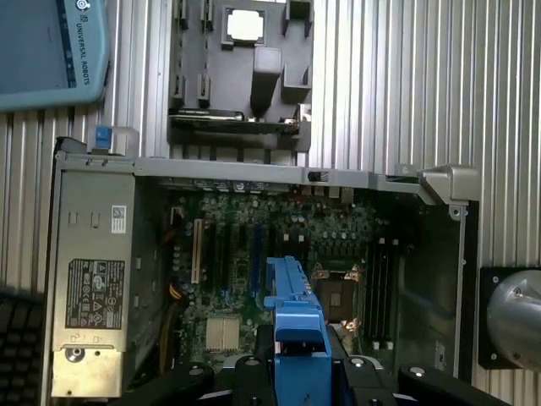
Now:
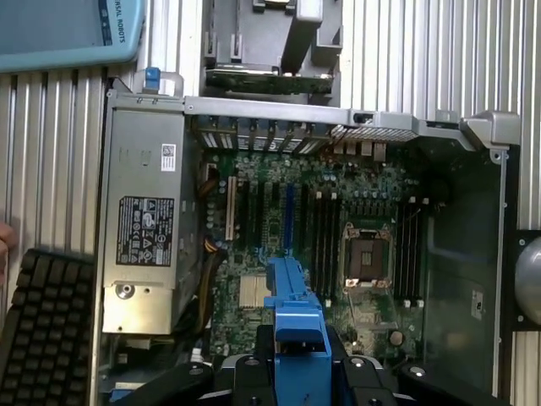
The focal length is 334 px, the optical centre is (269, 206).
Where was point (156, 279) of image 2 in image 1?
[107, 342]
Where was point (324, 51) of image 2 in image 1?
[292, 90]
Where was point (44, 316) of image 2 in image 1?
[6, 362]
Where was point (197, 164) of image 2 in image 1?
[161, 208]
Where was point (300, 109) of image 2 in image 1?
[254, 169]
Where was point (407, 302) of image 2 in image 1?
[376, 344]
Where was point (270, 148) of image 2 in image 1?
[237, 190]
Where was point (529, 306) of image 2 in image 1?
[500, 344]
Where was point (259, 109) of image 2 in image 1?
[212, 170]
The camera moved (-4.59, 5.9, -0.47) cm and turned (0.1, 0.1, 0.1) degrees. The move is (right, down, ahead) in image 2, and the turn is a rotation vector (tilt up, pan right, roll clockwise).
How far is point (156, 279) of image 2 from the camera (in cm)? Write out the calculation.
Same point in image 1: (107, 342)
Lens distortion: small
With the camera's turn undone = (107, 342) rotated by (-0.1, -0.1, -0.1) degrees = (106, 343)
Parallax in y = 343 - 279 = 64 px
Pixels from centre = 343 - 206 = 137 px
Depth = (focal length * move down - pixels from centre * move ahead) / parallax = (334 * 5.9 - 137 * (-0.47)) / 64 = (1970.6 - (-64.39)) / 64 = 2034.99 / 64 = 31.8 cm
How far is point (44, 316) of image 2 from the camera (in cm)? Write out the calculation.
Same point in image 1: (6, 362)
Lens distortion: small
With the camera's turn undone = (6, 362) rotated by (-0.1, -0.1, -0.1) degrees = (5, 363)
Parallax in y = 363 - 316 = 47 px
Pixels from centre = 363 - 206 = 157 px
Depth = (focal length * move down - pixels from centre * move ahead) / parallax = (334 * 5.9 - 157 * (-0.47)) / 47 = (1970.6 - (-73.79)) / 47 = 2044.39 / 47 = 43.5 cm
